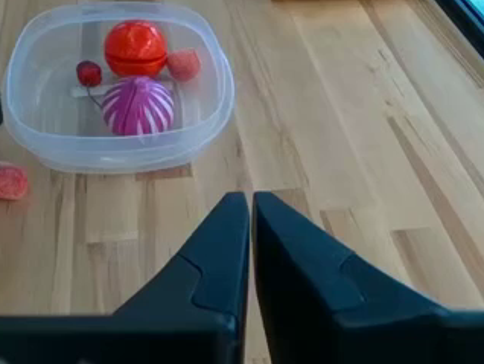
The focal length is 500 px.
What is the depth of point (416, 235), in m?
0.36
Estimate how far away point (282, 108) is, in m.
0.44
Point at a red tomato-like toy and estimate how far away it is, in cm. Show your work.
Position in the image: (134, 47)
Edges: (105, 48), (166, 48)
Size in the image = 166 - 105 = 61 px
Real size ≈ 5.3 cm
Distance from the camera = focal length · real size / size in the image = 500 · 5.3 / 61 = 43.4 cm
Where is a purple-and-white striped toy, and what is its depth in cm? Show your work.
Position in the image: (139, 102)
Edges: (102, 105), (172, 105)
Size in the image = 172 - 102 = 70 px
Real size ≈ 5.6 cm
Distance from the camera = focal length · real size / size in the image = 500 · 5.6 / 70 = 40.0 cm
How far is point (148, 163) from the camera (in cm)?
37.1
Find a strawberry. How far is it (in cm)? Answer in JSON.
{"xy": [3, 178], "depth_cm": 34.9}
